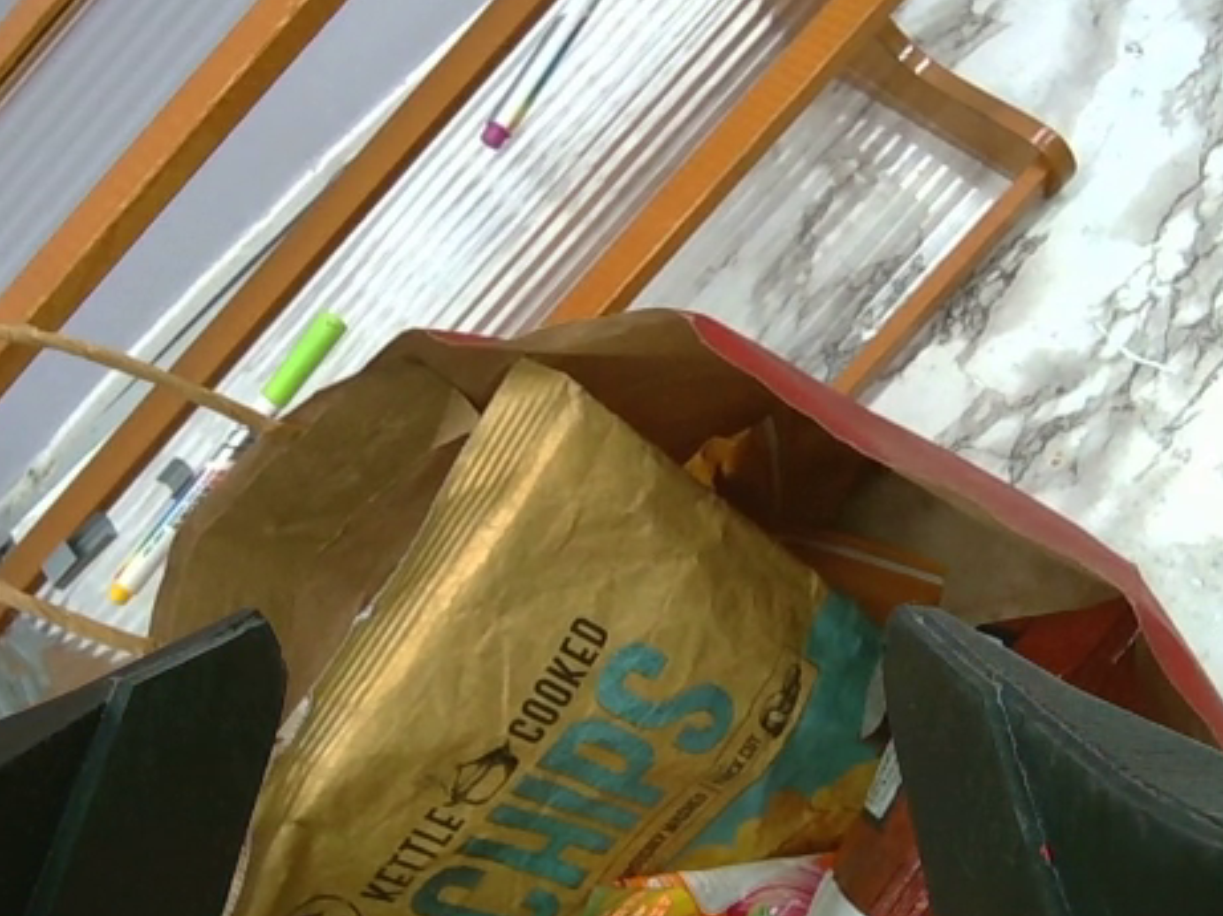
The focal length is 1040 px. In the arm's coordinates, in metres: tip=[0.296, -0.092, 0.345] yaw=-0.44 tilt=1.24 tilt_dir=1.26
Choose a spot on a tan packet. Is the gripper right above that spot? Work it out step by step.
Tan packet: at (595, 686)
Where the gripper would land: (839, 769)
Error right in the picture ≈ -0.052 m
Error up in the picture ≈ 0.016 m
Picture right, in the arm's axes = (cos(yaw), sin(yaw)) = (cos(-0.44), sin(-0.44)) = (0.905, -0.426)
Picture up, in the arm's axes = (-sin(yaw), cos(yaw)) = (0.426, 0.905)
Move = error right · picture right + error up · picture up = -0.052 · (0.905, -0.426) + 0.016 · (0.426, 0.905) = (-0.040, 0.037) m
New position = tip + move = (0.296, -0.092) + (-0.040, 0.037) = (0.256, -0.055) m
Length of the move = √((-0.040)² + 0.037²) = 0.054 m
Lined up (within 0.02 m)? 0.054 ≥ 0.02, so no
